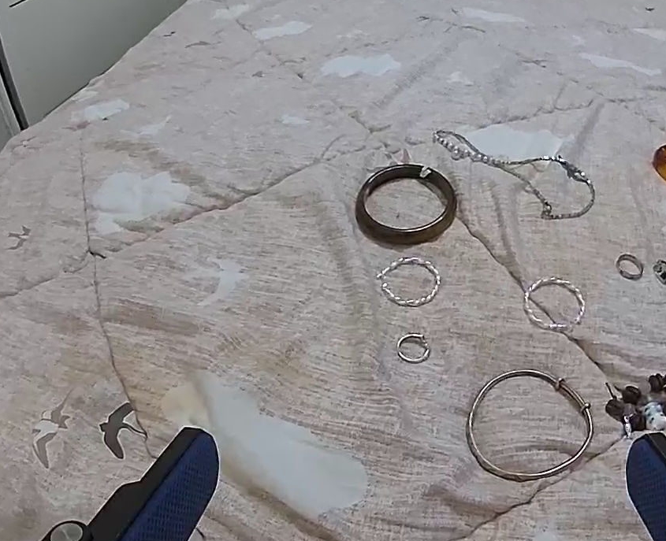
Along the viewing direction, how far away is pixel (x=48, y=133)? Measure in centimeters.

58.4 cm.

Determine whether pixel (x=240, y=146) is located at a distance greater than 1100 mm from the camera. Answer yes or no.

No

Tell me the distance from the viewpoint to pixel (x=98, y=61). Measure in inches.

The camera is 44.5 in from pixel (x=98, y=61).

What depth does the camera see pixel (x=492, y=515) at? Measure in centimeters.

It's 20.3 cm away.

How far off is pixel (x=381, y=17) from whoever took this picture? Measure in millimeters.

That's 755 mm.

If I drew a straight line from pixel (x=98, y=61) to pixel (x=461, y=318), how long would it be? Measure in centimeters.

Approximately 126.8 cm.

